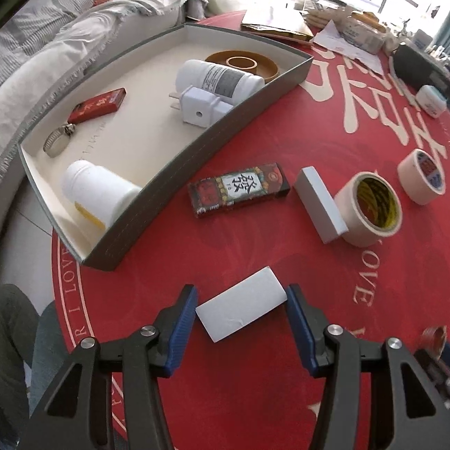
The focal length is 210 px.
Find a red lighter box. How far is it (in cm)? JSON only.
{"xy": [108, 102], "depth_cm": 15.4}
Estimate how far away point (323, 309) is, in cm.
13.0
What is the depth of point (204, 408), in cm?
10.5
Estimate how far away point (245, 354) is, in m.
0.119
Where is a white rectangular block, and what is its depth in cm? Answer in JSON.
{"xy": [250, 299], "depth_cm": 11.8}
